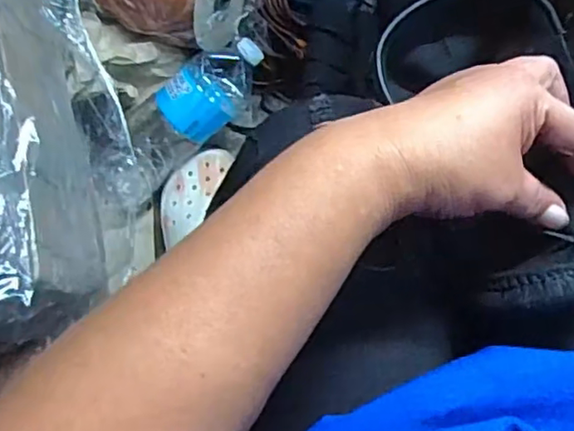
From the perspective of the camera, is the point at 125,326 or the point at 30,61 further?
the point at 30,61

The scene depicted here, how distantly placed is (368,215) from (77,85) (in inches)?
19.38

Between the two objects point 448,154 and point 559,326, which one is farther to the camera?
point 559,326

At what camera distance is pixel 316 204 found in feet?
0.752

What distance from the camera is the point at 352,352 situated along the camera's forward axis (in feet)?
0.987

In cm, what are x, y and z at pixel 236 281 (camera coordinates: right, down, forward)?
(-1.7, 2.3, 21.7)

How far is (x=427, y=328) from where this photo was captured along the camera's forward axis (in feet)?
1.040

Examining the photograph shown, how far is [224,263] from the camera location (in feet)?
0.722

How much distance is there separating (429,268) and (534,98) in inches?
4.27

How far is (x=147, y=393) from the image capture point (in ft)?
0.653

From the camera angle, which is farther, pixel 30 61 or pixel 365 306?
pixel 30 61

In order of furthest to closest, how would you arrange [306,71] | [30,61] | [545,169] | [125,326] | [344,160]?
[306,71] → [30,61] → [545,169] → [344,160] → [125,326]

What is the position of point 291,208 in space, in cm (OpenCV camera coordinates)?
(0.2, -0.3, 22.8)

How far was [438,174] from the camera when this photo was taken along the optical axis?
0.242 meters

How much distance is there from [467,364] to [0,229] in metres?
0.287

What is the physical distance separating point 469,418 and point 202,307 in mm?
134

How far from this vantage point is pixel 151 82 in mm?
726

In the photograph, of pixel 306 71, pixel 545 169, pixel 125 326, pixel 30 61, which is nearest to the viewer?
pixel 125 326

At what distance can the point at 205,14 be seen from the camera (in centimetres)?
65.8

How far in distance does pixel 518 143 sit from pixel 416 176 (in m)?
0.054

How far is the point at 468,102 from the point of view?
0.251 m

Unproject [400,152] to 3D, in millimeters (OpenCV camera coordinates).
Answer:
(46, -25, 239)

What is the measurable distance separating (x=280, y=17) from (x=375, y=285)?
0.509 meters
